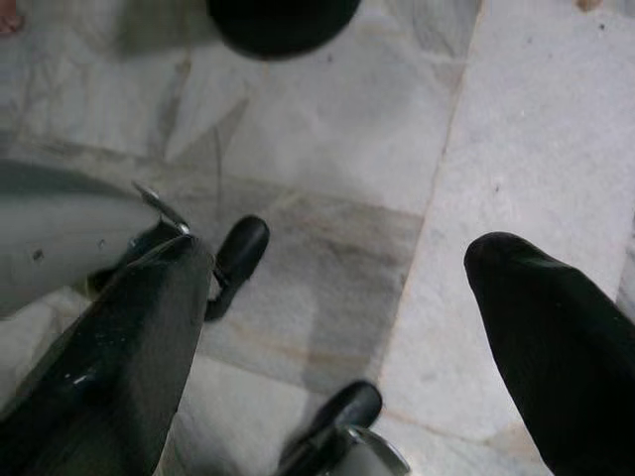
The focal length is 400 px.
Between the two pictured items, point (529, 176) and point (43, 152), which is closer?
point (529, 176)

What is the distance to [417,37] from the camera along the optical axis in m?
0.677

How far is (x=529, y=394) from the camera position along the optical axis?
0.076 meters

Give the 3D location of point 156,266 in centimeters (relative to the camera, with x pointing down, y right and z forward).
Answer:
(0.6, -3.1, 7.6)

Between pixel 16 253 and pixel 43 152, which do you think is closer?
pixel 16 253

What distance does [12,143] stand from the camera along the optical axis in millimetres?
832

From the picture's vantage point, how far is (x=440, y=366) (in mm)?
596

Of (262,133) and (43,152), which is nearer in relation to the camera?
(262,133)

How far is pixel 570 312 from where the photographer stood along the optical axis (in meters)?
0.065

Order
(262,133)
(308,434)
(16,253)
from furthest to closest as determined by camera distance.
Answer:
(262,133), (308,434), (16,253)

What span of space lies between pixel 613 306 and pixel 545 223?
0.616 m

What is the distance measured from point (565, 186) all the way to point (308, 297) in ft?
1.407

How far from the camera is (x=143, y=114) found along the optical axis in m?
0.761

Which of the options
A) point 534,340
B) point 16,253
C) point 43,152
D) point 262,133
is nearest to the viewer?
point 534,340

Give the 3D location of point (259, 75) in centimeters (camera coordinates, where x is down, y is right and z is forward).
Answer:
(-28.4, -10.5, 71.5)

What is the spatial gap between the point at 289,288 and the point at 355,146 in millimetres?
257

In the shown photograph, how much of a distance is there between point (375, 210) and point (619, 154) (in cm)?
37.4

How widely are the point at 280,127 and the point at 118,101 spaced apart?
34.7 centimetres

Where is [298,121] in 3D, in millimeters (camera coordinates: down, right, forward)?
(-195, -34, 689)

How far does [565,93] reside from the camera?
629mm

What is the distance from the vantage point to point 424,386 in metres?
0.596

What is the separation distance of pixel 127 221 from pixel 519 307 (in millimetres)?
277

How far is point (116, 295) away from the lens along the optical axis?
0.067 m
